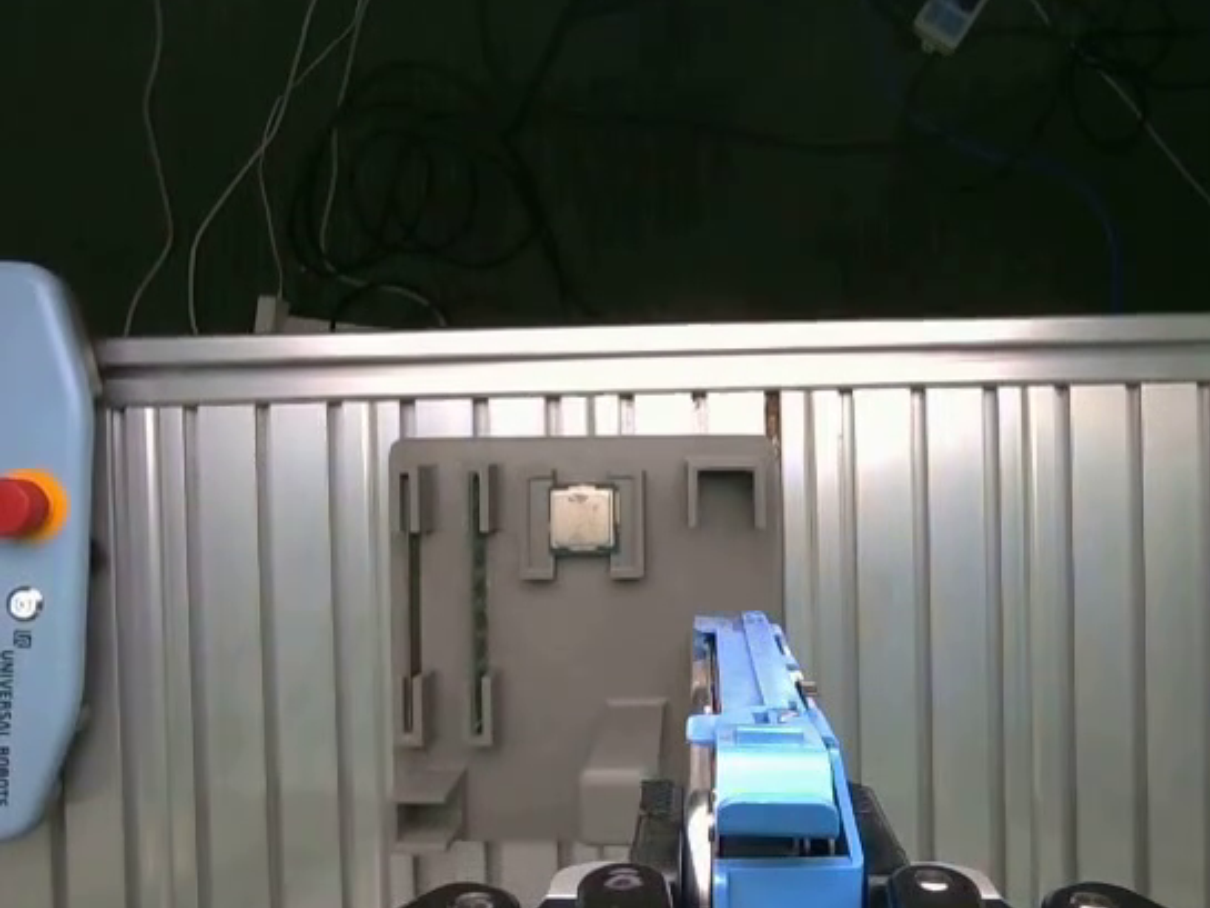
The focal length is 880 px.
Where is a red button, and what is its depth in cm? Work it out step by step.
Position in the image: (21, 509)
Endpoints: (25, 480), (25, 538)
Size in the image = 538 - 480 = 58 px
Physical size ≈ 2.9 cm
Depth = focal length · physical size / size in the image = 880 · 2.9 / 58 = 44.0 cm
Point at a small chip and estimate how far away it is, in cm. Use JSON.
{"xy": [585, 520], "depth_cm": 45.9}
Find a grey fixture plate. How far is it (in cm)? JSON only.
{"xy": [585, 636], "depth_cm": 47.1}
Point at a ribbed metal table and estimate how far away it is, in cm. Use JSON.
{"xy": [1111, 602], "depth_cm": 48.3}
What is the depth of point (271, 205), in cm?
131.4
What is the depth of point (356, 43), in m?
1.31
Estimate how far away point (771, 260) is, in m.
1.31
